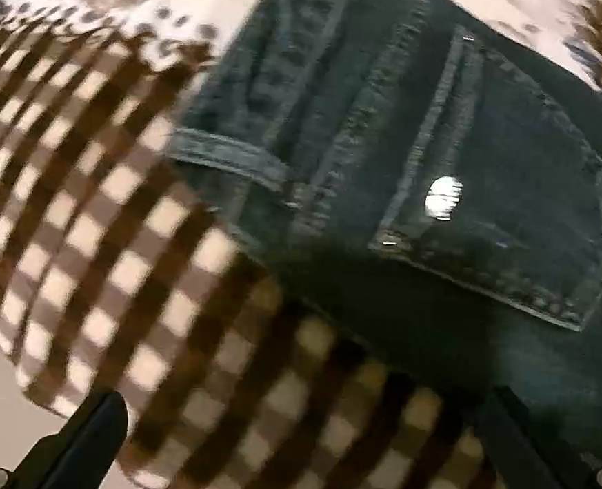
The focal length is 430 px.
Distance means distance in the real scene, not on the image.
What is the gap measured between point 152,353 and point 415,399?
0.119 m

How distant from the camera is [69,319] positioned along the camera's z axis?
0.593 ft

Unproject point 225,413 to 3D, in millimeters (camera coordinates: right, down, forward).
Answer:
(-33, 73, 170)

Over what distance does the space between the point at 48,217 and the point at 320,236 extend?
144 mm

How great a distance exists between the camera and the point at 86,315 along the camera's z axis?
7.12 inches

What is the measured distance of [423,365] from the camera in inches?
6.26

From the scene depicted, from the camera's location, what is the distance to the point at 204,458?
16.7cm

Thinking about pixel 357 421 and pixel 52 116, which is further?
pixel 52 116

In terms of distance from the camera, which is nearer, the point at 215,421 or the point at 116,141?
the point at 215,421

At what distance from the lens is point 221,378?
173mm

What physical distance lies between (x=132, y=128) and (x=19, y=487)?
18.3cm

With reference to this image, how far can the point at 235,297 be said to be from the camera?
0.182 m

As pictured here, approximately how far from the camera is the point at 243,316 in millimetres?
180

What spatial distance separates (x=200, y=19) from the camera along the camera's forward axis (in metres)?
0.218

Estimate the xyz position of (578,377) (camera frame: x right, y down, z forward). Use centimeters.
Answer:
(12.6, 5.9, 15.3)

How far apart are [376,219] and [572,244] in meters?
0.094

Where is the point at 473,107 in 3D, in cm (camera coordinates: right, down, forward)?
(7.4, -6.0, 16.4)

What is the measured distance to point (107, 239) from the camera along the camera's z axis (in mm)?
188

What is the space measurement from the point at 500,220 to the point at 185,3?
218 millimetres

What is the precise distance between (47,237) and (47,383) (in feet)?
0.249

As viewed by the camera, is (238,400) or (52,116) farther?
(52,116)
